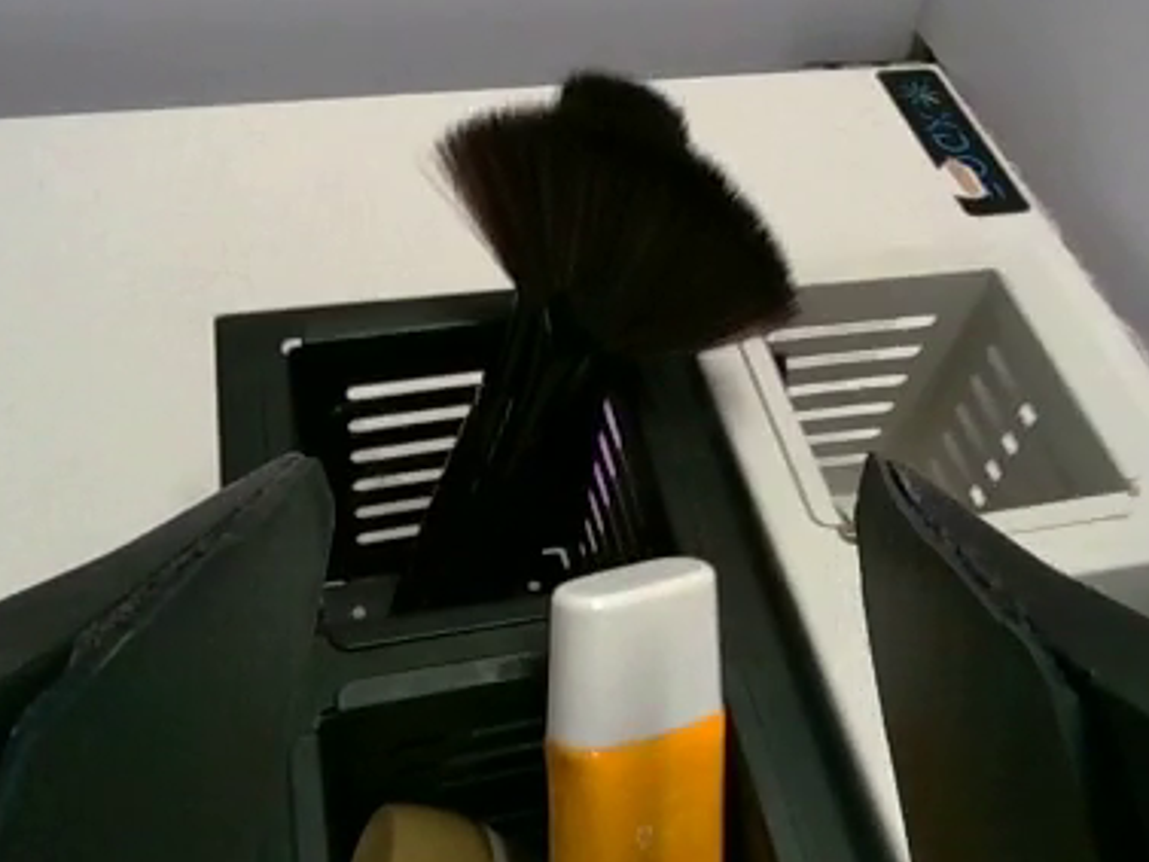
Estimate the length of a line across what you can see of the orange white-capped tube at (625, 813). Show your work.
Actual span ≈ 3.2 cm
Edge pixels: (553, 813), (723, 813)
Apparent span = 723 - 553 = 170 px
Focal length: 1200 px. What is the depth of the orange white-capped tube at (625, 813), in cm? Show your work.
Depth = focal length · actual span / apparent span = 1200 · 3.2 / 170 = 22.6 cm
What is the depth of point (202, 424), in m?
0.412
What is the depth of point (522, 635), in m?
0.233
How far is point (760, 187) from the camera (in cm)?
54.1
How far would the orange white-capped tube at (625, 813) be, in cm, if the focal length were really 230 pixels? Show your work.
Depth = focal length · actual span / apparent span = 230 · 3.2 / 170 = 4.3 cm
